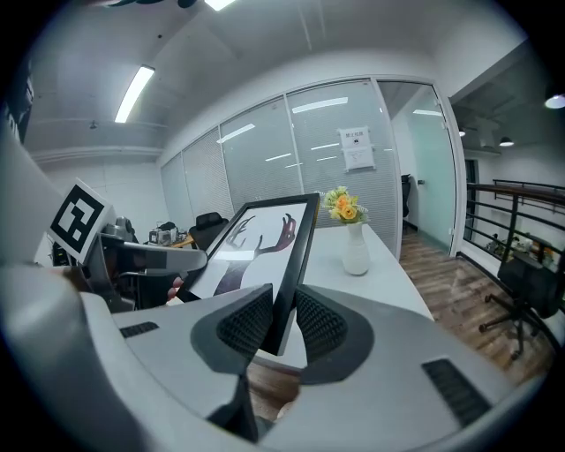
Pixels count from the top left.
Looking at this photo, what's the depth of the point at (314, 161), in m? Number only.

1.45

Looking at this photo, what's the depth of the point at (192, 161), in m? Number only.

2.08

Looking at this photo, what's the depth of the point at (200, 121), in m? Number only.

1.82

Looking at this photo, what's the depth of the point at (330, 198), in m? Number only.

0.46

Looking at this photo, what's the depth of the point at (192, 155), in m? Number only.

2.05

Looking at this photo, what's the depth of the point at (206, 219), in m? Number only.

1.57

